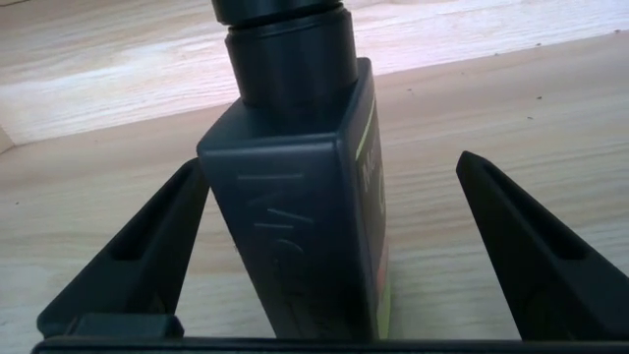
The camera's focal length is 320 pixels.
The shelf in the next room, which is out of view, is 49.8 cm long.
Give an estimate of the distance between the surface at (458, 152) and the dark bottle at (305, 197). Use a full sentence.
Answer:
The Euclidean distance from the surface at (458, 152) to the dark bottle at (305, 197) measures 187 mm.
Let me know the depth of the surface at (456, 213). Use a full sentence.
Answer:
Judging by eye, the surface at (456, 213) is 173 mm from the camera.
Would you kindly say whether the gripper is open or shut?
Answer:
The gripper is open, with its fingers spread apart.
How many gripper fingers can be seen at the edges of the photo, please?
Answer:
Two fingers.
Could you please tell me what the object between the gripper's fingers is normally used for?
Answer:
It looks like a bottle, which is normally used for holding and pouring a liquid.
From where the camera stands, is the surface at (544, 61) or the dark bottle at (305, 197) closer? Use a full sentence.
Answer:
From the camera's viewpoint, the closer of the surface at (544, 61) and the dark bottle at (305, 197) is the dark bottle at (305, 197).
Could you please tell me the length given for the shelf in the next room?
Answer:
The shelf in the next room is given as 49.8 cm long.
